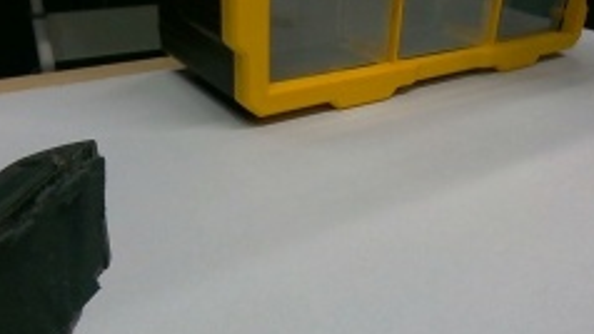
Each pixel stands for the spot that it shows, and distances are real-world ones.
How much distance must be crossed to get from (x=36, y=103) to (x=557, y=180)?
1.144 feet

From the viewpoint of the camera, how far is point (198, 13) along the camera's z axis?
1.223 feet

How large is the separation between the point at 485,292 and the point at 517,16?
357mm

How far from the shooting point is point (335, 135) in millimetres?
358

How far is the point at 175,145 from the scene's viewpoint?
1.108 feet

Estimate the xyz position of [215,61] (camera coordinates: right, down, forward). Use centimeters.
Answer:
(-5.5, -7.2, 36.8)

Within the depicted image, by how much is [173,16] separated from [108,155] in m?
0.14

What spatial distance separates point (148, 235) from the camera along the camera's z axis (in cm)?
25.5

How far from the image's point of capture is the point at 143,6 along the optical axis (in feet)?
5.57

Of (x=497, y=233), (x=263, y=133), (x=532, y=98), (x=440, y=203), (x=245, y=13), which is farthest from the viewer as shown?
(x=532, y=98)

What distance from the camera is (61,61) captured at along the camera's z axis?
5.307 feet

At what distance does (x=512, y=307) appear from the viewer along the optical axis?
21.7 centimetres

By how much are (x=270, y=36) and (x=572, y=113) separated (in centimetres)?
24.0

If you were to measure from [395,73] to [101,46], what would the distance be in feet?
4.76

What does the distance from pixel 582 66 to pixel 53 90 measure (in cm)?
48.0

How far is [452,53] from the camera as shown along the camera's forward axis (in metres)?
0.46

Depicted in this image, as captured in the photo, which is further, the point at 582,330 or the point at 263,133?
the point at 263,133

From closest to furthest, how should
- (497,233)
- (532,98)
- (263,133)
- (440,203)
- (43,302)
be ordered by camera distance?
1. (43,302)
2. (497,233)
3. (440,203)
4. (263,133)
5. (532,98)

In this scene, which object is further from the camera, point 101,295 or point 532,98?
point 532,98

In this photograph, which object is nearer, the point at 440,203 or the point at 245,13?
the point at 440,203

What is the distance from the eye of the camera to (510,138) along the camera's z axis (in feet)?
1.19

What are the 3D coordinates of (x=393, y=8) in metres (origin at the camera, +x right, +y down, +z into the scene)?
(0.073, -0.120, 0.402)

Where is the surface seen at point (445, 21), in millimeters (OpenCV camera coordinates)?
(124, -122, 443)
